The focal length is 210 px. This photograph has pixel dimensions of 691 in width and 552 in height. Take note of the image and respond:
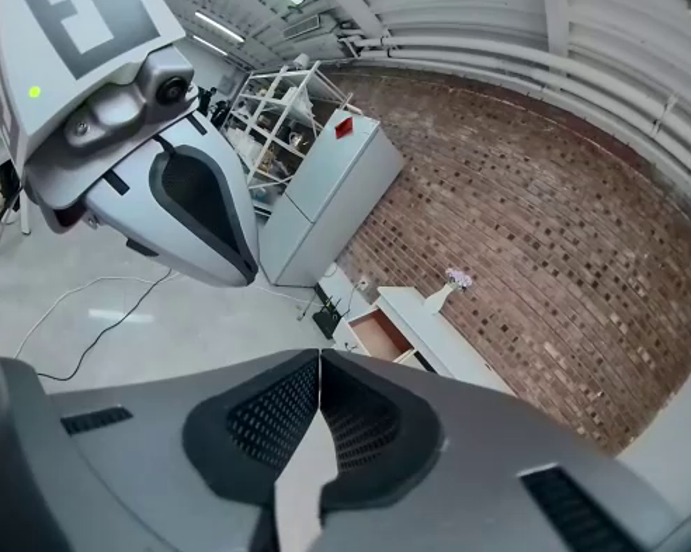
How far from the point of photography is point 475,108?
133.9cm

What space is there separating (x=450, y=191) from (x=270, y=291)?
65.22 inches

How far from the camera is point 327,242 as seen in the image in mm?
1799

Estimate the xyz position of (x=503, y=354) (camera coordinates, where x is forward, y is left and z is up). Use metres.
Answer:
(1.227, -1.030, -0.534)

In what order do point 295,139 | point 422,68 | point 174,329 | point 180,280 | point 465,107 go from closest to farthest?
point 174,329, point 180,280, point 465,107, point 422,68, point 295,139

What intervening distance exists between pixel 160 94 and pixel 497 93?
229.1cm

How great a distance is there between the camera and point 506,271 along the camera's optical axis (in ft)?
4.13

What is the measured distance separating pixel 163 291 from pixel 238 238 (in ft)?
4.42

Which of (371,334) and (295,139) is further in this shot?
(295,139)

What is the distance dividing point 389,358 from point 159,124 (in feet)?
4.02

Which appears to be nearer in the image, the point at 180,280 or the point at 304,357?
the point at 304,357

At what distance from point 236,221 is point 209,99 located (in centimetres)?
655.0

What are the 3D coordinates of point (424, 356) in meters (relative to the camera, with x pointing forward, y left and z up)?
(1.003, -0.385, -0.391)

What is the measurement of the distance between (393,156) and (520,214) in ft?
3.34

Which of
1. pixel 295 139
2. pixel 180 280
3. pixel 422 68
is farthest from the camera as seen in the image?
pixel 295 139

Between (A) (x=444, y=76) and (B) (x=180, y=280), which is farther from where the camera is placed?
(A) (x=444, y=76)

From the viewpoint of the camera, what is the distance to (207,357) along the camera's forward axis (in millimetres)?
963

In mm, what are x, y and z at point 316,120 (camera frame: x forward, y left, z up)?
(2493, 369, 2186)

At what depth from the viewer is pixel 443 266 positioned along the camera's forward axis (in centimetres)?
152.1

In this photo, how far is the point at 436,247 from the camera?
155.9 centimetres

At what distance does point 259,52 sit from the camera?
354.0 cm

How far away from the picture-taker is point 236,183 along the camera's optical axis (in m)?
0.12

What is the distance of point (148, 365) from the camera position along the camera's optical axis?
710 mm
